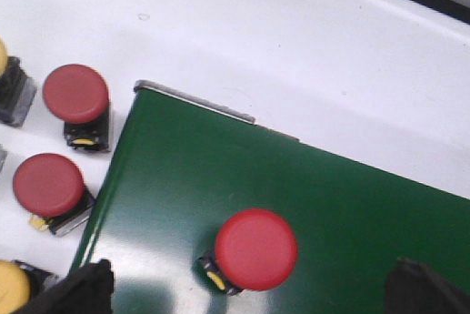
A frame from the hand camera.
Would moving the reddish button located at (x=48, y=184) leftward in the camera view bring it horizontally closer to the red button located at (x=256, y=241)? no
With x growing to the right, is centre_x minus the reddish button located at (x=48, y=184)'s x less than zero? no
Scanning the photo bottom row first and moving up, which gets encountered later, the reddish button located at (x=48, y=184) or the red button located at (x=256, y=241)? the reddish button
